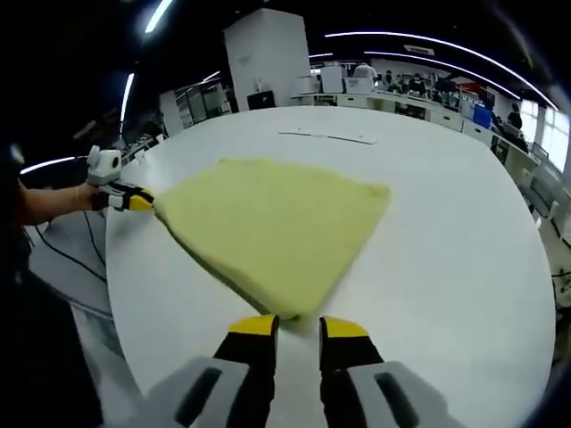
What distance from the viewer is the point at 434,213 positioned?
19.8 cm

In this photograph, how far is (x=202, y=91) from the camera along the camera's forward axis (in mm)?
4597

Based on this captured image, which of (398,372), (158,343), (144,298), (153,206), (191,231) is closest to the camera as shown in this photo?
(398,372)

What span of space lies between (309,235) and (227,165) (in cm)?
28.2

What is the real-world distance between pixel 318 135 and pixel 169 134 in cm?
666.5

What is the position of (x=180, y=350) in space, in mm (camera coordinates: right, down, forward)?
(-100, 107, 118)

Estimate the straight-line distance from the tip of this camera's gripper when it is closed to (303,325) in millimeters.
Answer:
19

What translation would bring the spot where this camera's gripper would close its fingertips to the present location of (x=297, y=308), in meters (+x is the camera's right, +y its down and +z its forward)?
(-0.009, 0.006, 0.010)

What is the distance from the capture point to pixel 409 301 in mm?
128

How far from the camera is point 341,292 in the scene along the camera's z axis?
5.81 inches

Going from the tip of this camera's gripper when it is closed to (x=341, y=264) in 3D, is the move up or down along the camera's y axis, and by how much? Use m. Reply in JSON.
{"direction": "up", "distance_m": 0.024}

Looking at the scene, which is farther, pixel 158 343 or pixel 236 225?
pixel 236 225

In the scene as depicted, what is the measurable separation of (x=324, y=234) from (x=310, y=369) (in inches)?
5.13

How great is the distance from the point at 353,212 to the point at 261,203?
0.120 metres

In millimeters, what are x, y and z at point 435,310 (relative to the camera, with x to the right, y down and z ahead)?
(119, 69, 116)

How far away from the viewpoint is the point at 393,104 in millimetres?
3319

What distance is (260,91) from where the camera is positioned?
2240 millimetres

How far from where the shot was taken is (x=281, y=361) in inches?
4.36

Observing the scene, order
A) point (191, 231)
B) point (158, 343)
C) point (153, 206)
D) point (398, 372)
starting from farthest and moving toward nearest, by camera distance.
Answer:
point (153, 206) > point (191, 231) > point (158, 343) > point (398, 372)

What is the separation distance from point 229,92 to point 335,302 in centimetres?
400.4

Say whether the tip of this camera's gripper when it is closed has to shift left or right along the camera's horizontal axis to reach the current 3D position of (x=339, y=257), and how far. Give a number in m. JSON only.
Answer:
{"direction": "right", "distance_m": 0.030}

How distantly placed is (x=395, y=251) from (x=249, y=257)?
0.147 meters

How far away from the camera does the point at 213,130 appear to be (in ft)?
2.782

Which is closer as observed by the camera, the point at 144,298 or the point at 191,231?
the point at 144,298

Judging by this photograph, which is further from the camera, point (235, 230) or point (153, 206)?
point (153, 206)

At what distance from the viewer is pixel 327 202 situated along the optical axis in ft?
0.748

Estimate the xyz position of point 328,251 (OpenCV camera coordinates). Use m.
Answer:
(0.032, 0.021, 0.176)
